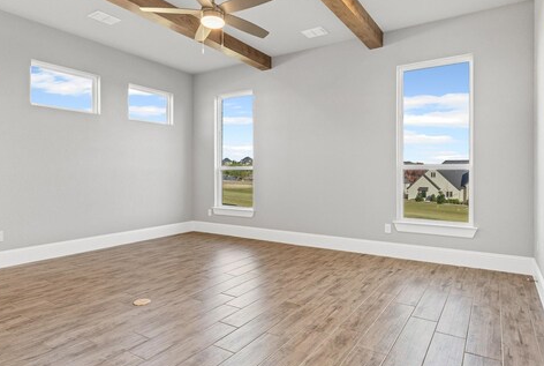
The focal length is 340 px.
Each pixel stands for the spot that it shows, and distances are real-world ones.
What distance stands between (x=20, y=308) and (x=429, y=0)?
498 centimetres

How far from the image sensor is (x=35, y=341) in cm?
239

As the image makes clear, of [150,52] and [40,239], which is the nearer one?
[40,239]

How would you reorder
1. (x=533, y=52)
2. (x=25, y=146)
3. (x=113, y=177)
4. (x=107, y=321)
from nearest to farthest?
1. (x=107, y=321)
2. (x=533, y=52)
3. (x=25, y=146)
4. (x=113, y=177)

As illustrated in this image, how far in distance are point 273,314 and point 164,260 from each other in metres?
2.25

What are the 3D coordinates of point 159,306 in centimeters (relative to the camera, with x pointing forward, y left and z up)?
(298, 95, -104)

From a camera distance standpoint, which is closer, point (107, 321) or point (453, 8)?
point (107, 321)

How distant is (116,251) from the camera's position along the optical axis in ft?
16.7

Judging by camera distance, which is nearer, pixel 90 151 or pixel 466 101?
pixel 466 101

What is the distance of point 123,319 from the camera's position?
2732 mm

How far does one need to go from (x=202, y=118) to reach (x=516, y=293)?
5451 millimetres

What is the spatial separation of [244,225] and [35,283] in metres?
3.14

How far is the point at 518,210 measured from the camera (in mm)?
3794

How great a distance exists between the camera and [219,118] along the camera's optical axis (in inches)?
255

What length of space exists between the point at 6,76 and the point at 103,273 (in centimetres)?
266

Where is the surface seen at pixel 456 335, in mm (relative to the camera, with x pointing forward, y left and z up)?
(2417, -1283, -1050)

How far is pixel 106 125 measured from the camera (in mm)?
5291

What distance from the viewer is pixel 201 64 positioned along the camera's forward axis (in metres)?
6.03

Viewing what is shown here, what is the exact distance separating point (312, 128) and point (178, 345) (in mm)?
3728

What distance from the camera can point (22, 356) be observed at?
86.5 inches

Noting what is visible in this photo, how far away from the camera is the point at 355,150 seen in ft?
16.0

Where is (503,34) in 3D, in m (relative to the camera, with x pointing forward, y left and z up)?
(3.80, -2.64, 1.70)

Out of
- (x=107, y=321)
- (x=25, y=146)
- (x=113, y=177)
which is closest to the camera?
(x=107, y=321)
